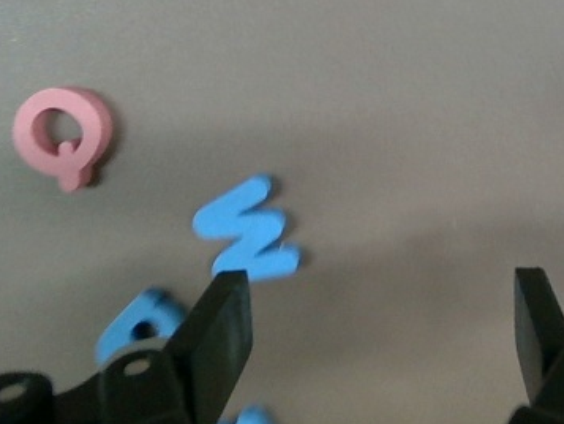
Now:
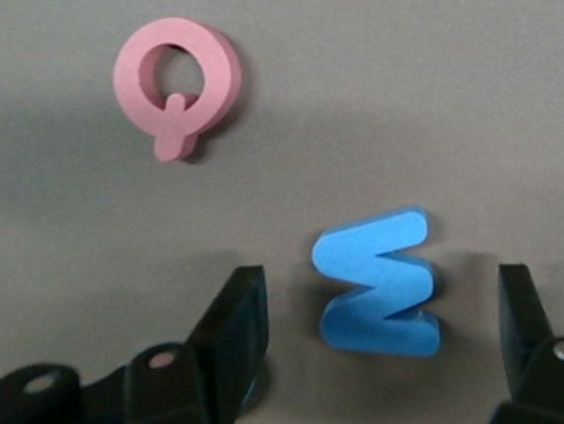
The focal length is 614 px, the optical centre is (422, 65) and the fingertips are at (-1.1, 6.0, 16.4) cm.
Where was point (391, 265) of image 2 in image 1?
[250, 218]
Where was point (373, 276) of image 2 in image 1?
[239, 229]
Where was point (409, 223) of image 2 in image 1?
[256, 186]
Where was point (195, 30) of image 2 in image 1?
[66, 95]
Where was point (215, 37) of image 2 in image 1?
[83, 96]
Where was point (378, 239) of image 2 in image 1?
[236, 203]
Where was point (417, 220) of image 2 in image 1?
[261, 183]
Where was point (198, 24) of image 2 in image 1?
[67, 89]
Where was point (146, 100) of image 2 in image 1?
[43, 152]
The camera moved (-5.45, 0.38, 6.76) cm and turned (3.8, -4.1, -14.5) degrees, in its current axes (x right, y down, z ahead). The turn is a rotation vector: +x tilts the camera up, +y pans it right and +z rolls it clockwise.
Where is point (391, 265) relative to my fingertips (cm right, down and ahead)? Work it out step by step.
In image 1: (250, 218)
Lens distortion: small
With the camera's turn undone = (250, 218) rotated by (-3.8, 4.1, 14.5) degrees = (256, 215)
Disparity in x = 256 - 391 = -135 px
Pixels from centre = 256 - 422 = -166 px
Depth = (focal length × move right - pixels from centre × move ahead) / disparity = (614 × (-5.45) - (-166) × 6.76) / (-135) = (-3346.3 - (-1122.16)) / (-135) = -2224.14 / (-135) = 16.5 cm
Right of the camera = (x - centre x) × depth / focal length = (391 - 422) × 16.5 / 614 = -0.8 cm
Down from the camera = (y - centre y) × depth / focal length = (265 - 65) × 16.5 / 614 = 5.4 cm
Offset = (right, down, depth) - fingertips = (-0.8, 5.4, 16.5) - (-1.1, 6.0, 16.4) = (0.3, -0.6, 0.1) cm
Is that point where the fingertips would close? yes
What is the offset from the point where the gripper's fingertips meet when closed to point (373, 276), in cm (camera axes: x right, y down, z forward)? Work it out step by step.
In image 1: (239, 229)
Lens distortion: small
With the camera's turn undone = (239, 229) rotated by (-3.8, 4.1, 14.5) degrees = (243, 223)
Disparity in x = 243 - 373 = -130 px
Pixels from centre = 243 - 422 = -179 px
Depth = (focal length × move right - pixels from centre × move ahead) / disparity = (614 × (-5.45) - (-179) × 6.76) / (-130) = (-3346.3 - (-1210.04)) / (-130) = -2136.26 / (-130) = 16.4 cm
Right of the camera = (x - centre x) × depth / focal length = (373 - 422) × 16.4 / 614 = -1.3 cm
Down from the camera = (y - centre y) × depth / focal length = (276 - 65) × 16.4 / 614 = 5.6 cm
Offset = (right, down, depth) - fingertips = (-1.3, 5.6, 16.4) - (-1.1, 6.0, 16.4) = (-0.2, -0.4, 0.0) cm
Is that point where the fingertips would close? yes
